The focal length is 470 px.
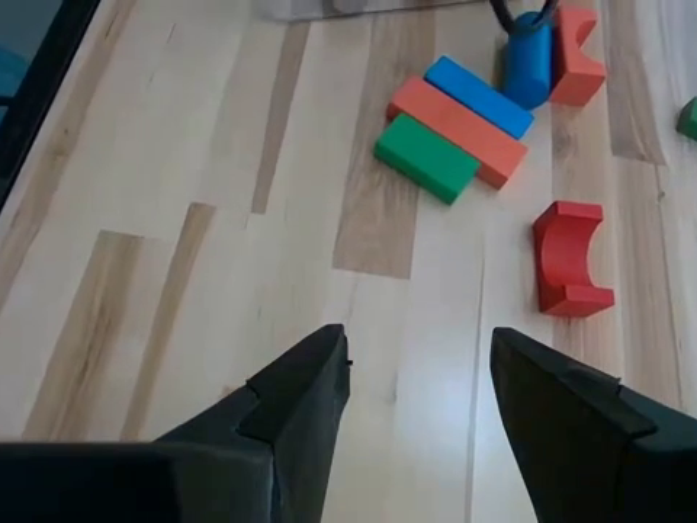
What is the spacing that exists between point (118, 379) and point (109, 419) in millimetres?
19

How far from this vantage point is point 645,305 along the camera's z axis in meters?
0.275

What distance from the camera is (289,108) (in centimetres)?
30.7

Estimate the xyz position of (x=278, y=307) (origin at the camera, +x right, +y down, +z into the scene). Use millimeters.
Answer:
(-38, 25, 260)

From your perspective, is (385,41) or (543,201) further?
(385,41)

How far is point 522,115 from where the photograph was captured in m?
0.302

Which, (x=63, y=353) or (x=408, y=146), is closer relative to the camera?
(x=63, y=353)

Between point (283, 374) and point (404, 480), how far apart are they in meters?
0.182

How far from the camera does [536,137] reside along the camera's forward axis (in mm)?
313

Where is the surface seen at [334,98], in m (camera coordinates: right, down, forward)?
(-0.009, -0.108, 0.313)

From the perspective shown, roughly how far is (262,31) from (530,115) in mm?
192

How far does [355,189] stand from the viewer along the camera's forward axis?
11.39 inches

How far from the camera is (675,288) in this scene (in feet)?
0.918

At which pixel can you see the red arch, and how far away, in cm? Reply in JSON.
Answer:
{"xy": [569, 259], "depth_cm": 27.0}

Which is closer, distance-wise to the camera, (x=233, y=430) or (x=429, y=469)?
(x=233, y=430)

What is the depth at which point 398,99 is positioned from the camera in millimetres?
299

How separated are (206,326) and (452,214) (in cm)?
15.7

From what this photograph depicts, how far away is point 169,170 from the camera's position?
11.23 inches
